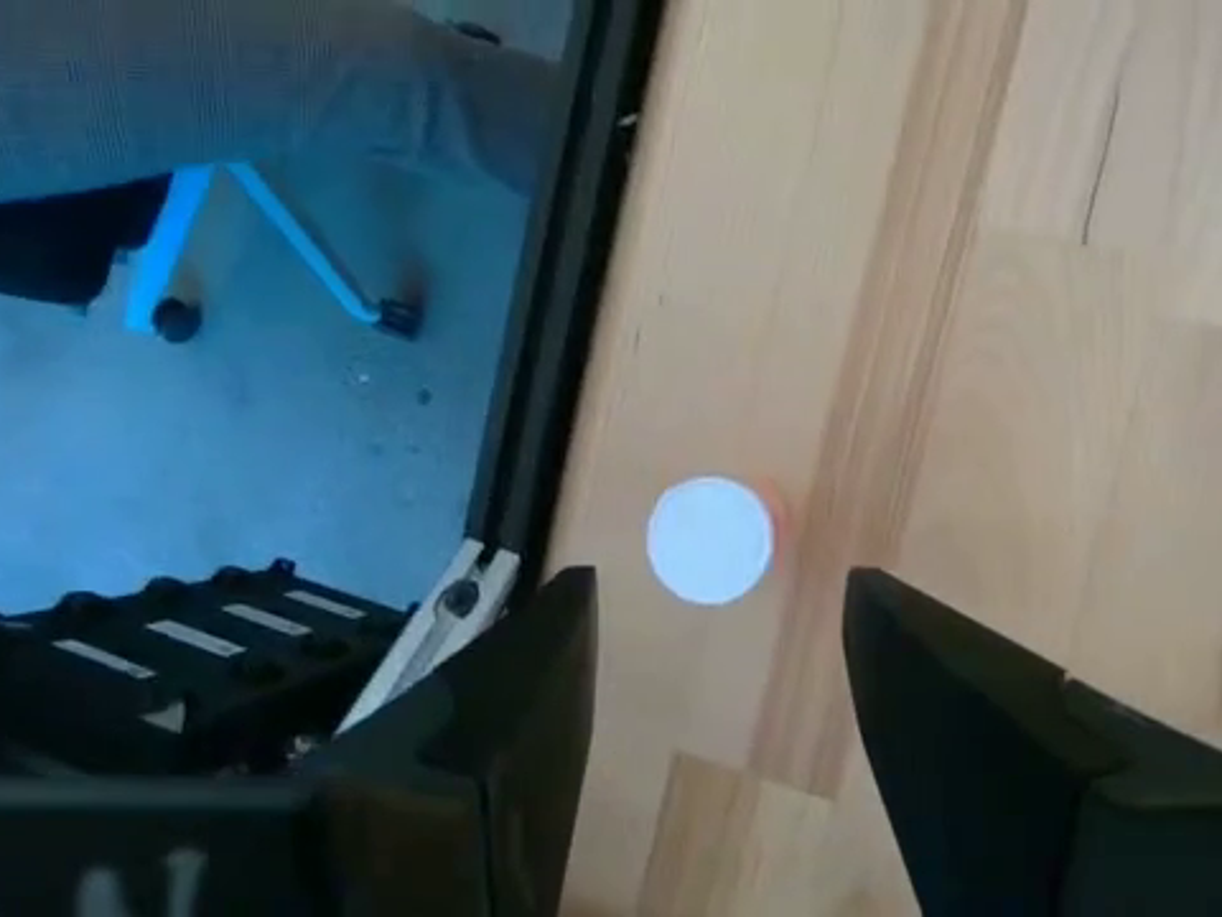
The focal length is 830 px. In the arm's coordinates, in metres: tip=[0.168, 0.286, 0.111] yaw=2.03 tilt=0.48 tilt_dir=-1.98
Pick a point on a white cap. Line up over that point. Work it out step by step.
White cap: at (711, 531)
Spot straight below the gripper: (841, 520)
Gap right in the picture ≈ -0.019 m
Gap up in the picture ≈ 0.002 m
Picture right, in the arm's axes = (cos(yaw), sin(yaw)) = (cos(2.03), sin(2.03)) = (-0.443, 0.896)
Picture up, in the arm's axes = (-sin(yaw), cos(yaw)) = (-0.896, -0.443)
Move = gap right × picture right + gap up × picture up = -0.019 × (-0.443, 0.896) + 0.002 × (-0.896, -0.443) = (0.007, -0.018) m
New position = tip + move = (0.168, 0.286) + (0.007, -0.018) = (0.175, 0.268) m
Distance to move = √(0.007² + (-0.018)²) = 0.019 m
Lined up already (within 0.02 m)? 0.019 < 0.02, so yes
